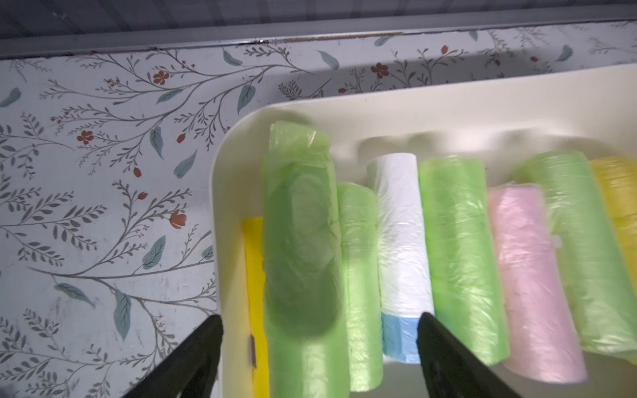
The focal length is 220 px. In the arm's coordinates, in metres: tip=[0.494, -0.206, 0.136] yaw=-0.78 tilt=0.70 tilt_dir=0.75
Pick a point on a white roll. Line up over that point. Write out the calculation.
White roll: at (399, 223)
Spot straight below the gripper: (316, 311)
Gap right in the image ≈ 0.064 m
Gap up in the image ≈ 0.049 m
Image right, in the arm's axes = (cos(yaw), sin(yaw)) = (cos(-0.78), sin(-0.78)) = (0.711, -0.703)
Image up, in the arm's axes = (-sin(yaw), cos(yaw)) = (0.703, 0.711)
Move = gap right · image right + gap up · image up = 0.064 · (0.711, -0.703) + 0.049 · (0.703, 0.711) = (0.080, -0.010) m
New position = tip + move = (0.494, -0.206) + (0.080, -0.010) = (0.574, -0.216) m
Distance to move = √(0.080² + (-0.010)²) = 0.081 m
Lined up to begin with (within 0.02 m)? 0.081 ≥ 0.02, so no
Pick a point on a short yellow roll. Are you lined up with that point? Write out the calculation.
Short yellow roll: at (254, 275)
Spot straight below the gripper: (316, 311)
Gap right in the image ≈ -0.044 m
Gap up in the image ≈ 0.014 m
Image right, in the arm's axes = (cos(yaw), sin(yaw)) = (cos(-0.78), sin(-0.78)) = (0.711, -0.703)
Image up, in the arm's axes = (-sin(yaw), cos(yaw)) = (0.703, 0.711)
Move = gap right · image right + gap up · image up = -0.044 · (0.711, -0.703) + 0.014 · (0.703, 0.711) = (-0.021, 0.041) m
New position = tip + move = (0.494, -0.206) + (-0.021, 0.041) = (0.473, -0.165) m
Distance to move = √((-0.021)² + 0.041²) = 0.046 m
Lined up (within 0.02 m)? 0.046 ≥ 0.02, so no
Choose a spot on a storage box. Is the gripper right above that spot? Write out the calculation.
Storage box: at (378, 113)
Spot straight below the gripper: (316, 311)
Gap right in the image ≈ 0.050 m
Gap up in the image ≈ 0.128 m
Image right, in the arm's axes = (cos(yaw), sin(yaw)) = (cos(-0.78), sin(-0.78)) = (0.711, -0.703)
Image up, in the arm's axes = (-sin(yaw), cos(yaw)) = (0.703, 0.711)
Move = gap right · image right + gap up · image up = 0.050 · (0.711, -0.703) + 0.128 · (0.703, 0.711) = (0.126, 0.056) m
New position = tip + move = (0.494, -0.206) + (0.126, 0.056) = (0.620, -0.150) m
Distance to move = √(0.126² + 0.056²) = 0.138 m
Lined up (within 0.02 m)? 0.138 ≥ 0.02, so no
